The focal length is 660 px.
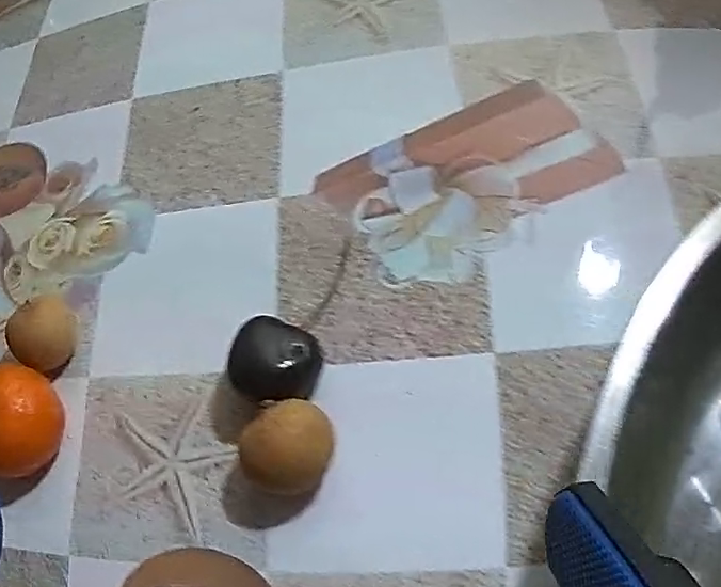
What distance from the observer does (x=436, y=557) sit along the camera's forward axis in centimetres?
16.8

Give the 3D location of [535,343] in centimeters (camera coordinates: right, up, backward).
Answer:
(5.2, -1.4, -18.9)

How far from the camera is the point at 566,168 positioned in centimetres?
21.0

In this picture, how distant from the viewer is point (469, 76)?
233 mm

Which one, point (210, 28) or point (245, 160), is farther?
point (210, 28)

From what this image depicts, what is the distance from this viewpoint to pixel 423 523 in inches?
6.80

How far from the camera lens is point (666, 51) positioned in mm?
223

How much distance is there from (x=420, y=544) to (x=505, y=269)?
0.282 feet

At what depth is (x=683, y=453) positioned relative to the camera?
0.541ft

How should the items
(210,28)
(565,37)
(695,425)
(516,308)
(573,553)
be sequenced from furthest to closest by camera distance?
(210,28) → (565,37) → (516,308) → (695,425) → (573,553)

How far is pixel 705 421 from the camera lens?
168mm

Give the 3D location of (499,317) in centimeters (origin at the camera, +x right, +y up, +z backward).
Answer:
(4.2, -0.7, -19.4)

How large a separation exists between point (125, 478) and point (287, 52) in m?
0.175

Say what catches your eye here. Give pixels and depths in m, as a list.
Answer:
- brown fruit (286, 445): 0.165 m

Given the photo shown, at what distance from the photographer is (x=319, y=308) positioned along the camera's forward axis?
20.5 cm

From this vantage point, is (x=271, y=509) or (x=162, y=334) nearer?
(x=271, y=509)

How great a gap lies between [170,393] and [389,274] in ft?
0.261

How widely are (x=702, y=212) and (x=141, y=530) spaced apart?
8.11 inches
